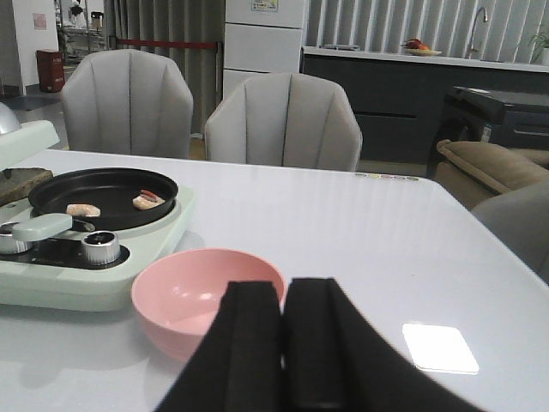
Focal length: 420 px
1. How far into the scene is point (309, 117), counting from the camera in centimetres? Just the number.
133
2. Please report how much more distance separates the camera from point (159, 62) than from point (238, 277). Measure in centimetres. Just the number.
132
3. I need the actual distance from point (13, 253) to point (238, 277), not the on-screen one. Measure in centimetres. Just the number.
21
